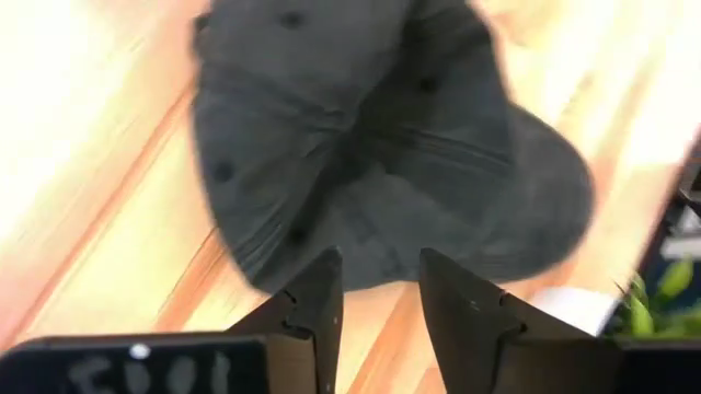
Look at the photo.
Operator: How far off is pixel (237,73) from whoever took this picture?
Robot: 23 cm
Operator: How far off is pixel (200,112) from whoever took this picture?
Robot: 22 cm
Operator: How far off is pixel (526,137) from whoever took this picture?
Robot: 30 cm
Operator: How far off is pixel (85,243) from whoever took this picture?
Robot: 20 cm
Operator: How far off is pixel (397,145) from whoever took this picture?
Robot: 27 cm
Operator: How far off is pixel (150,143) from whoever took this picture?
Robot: 21 cm
